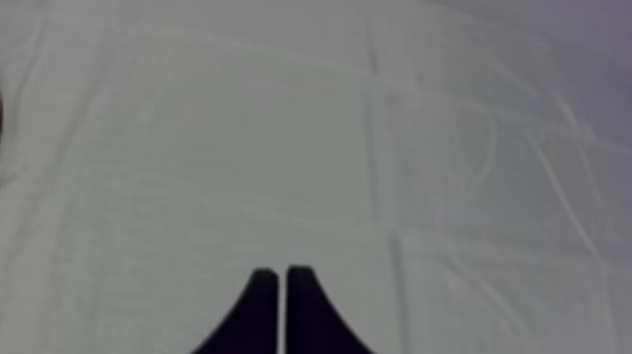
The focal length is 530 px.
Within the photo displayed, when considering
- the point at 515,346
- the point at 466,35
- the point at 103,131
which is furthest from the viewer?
the point at 466,35

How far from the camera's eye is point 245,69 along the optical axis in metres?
0.446

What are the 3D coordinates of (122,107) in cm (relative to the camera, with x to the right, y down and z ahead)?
(-14.8, -5.4, 38.2)

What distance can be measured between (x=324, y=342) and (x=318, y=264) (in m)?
0.248

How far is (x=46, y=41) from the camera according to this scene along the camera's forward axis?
1.356 ft

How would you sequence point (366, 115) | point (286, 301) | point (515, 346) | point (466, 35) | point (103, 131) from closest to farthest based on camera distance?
1. point (286, 301)
2. point (515, 346)
3. point (103, 131)
4. point (366, 115)
5. point (466, 35)

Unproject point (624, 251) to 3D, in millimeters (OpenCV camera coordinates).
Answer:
(278, 66, 411)

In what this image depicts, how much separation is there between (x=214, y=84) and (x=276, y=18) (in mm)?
134

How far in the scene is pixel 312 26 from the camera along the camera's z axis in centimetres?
52.2

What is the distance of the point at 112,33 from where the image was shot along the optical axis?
1.446 ft

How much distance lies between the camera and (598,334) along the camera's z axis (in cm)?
33.9

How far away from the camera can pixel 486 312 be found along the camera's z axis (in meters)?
0.330

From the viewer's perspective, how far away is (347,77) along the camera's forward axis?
1.551ft

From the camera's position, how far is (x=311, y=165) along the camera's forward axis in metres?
0.385

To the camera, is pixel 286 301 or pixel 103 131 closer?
pixel 286 301

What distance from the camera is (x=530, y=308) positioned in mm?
341

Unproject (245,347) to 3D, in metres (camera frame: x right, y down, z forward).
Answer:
(-0.011, 0.026, 0.075)

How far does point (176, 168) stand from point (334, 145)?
0.406ft

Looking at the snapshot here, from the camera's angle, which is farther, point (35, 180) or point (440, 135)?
point (440, 135)

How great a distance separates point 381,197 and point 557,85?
335 mm

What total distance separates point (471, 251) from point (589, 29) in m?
0.470

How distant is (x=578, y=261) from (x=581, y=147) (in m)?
0.164

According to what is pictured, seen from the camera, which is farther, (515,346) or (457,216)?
(457,216)
